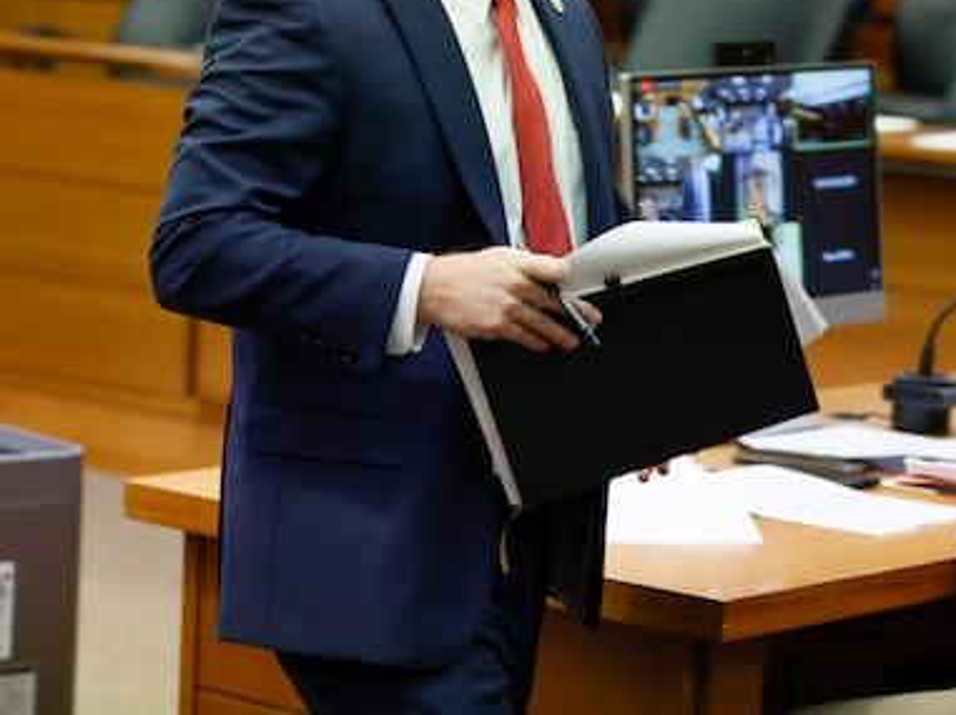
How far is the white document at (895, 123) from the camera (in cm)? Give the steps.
Edges: (874, 123), (919, 126)
Real size: about 8.9 cm
Size in pixels = sqrt((919 - 874)^2 + (126 - 123)^2) = 45 px
Focal length: about 4370 px
Depth = focal length * real size / size in pixels = 4370 * 8.9 / 45 = 864.3 cm
